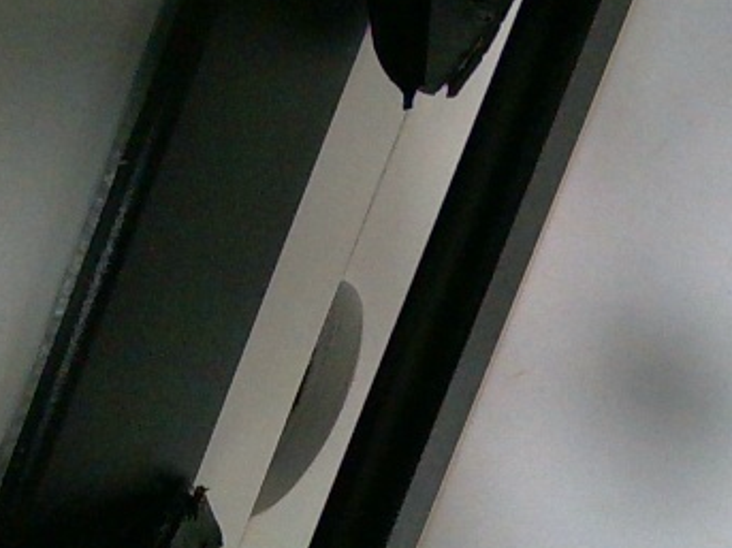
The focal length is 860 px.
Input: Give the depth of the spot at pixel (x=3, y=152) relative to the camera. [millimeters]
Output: 70mm
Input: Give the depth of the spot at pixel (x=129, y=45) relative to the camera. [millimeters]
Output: 77mm
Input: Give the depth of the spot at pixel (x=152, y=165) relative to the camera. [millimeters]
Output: 78mm
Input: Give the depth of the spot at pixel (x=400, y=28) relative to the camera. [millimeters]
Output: 91mm
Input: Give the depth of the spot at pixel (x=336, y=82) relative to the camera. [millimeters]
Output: 103mm
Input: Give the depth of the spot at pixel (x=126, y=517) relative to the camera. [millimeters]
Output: 93mm
